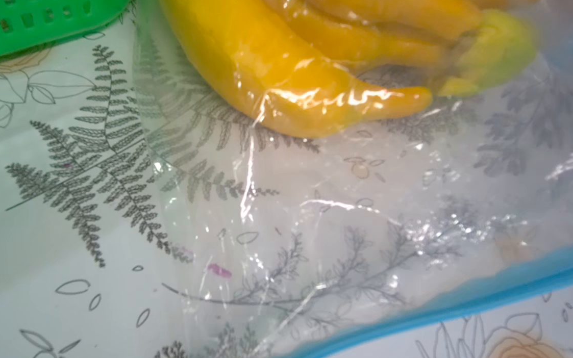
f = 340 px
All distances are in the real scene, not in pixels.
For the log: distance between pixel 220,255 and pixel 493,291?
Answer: Approximately 10.5 cm.
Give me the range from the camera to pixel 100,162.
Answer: Approximately 11.7 cm.
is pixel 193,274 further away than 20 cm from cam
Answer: No.
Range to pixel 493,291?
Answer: Approximately 14.7 cm.
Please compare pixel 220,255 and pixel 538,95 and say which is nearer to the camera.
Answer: Pixel 220,255.
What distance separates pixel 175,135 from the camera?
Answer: Approximately 13.3 cm.
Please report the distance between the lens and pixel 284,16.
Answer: Approximately 13.4 cm.
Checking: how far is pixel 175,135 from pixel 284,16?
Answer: Approximately 5.8 cm.
